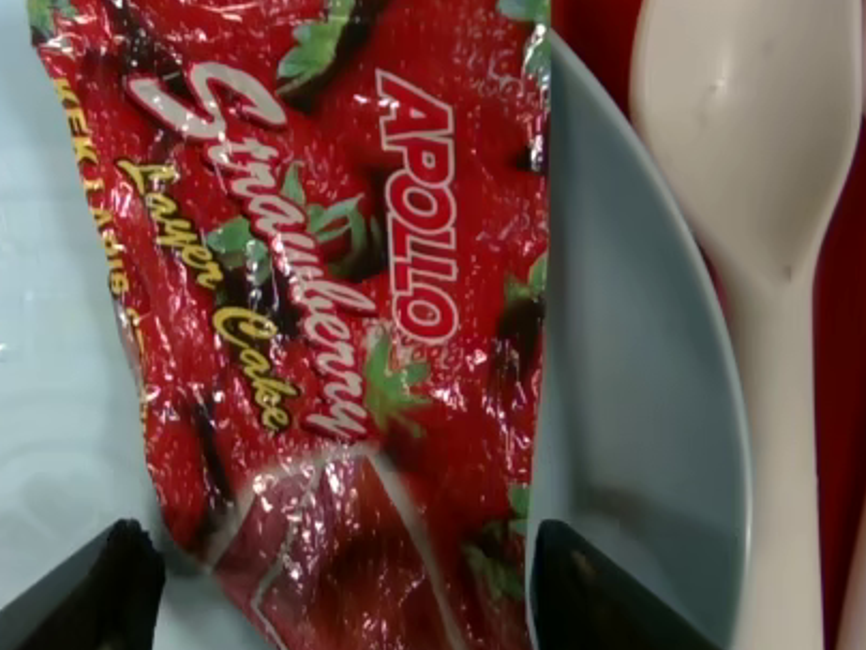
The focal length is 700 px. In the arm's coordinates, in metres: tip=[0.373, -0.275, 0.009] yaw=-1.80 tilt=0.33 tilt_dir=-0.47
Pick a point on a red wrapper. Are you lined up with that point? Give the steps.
Red wrapper: pixel (299, 65)
Where the gripper would land: (339, 557)
Gap right in the picture ~ -0.006 m
Gap up in the picture ~ 0.063 m
Picture right, in the arm's axes = (cos(yaw), sin(yaw)) = (cos(-1.80), sin(-1.80)) = (-0.227, -0.974)
Picture up, in the arm's axes = (-sin(yaw), cos(yaw)) = (0.974, -0.227)
Move = gap right * picture right + gap up * picture up = -0.006 * (-0.227, -0.974) + 0.063 * (0.974, -0.227) = (0.063, -0.008) m
Target = tip + move = (0.373, -0.275) + (0.063, -0.008) = (0.436, -0.283) m
Distance to move = sqrt(0.063**2 + (-0.008)**2) = 0.064 m
Lined up (within 0.02 m)? 0.064 >= 0.02, so no
